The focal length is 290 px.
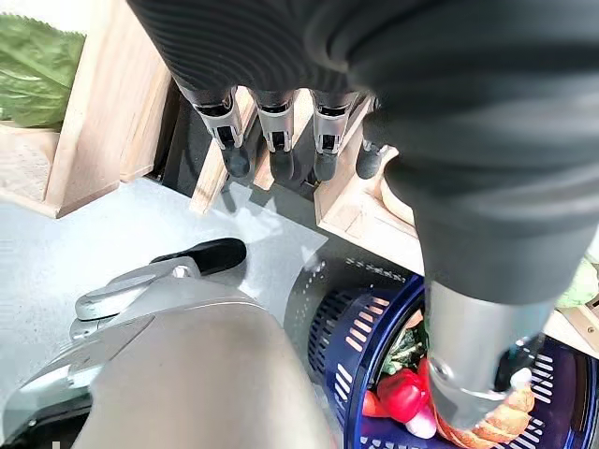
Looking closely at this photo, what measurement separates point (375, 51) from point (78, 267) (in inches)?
27.59

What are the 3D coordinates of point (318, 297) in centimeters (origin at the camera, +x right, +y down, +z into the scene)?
(3.2, 13.1, 68.8)

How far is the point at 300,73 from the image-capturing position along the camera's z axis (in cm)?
7.0

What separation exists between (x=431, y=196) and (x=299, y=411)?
0.114 metres

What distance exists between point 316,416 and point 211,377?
0.053 m

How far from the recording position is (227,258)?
590 millimetres

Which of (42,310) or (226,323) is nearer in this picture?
(226,323)

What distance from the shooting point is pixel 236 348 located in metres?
0.145

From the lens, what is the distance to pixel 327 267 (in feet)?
2.251

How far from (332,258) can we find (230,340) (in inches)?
21.16

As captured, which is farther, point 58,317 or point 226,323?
point 58,317

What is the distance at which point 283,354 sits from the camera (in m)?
0.153

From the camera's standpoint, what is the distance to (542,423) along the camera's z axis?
1.685ft

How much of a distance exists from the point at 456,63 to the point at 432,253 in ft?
0.111

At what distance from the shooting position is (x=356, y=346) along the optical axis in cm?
39.9

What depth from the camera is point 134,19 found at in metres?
0.149

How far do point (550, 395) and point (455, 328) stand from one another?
0.662 meters

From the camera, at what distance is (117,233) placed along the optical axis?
0.580m

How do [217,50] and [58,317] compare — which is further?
[58,317]

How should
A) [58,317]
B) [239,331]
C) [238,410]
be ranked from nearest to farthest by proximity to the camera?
[238,410]
[239,331]
[58,317]

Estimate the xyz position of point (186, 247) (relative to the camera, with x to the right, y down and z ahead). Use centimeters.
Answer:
(-24.6, 1.0, 61.1)

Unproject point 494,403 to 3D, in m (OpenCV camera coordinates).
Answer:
(0.046, 0.039, 0.071)

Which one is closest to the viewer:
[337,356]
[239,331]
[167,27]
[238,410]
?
[167,27]
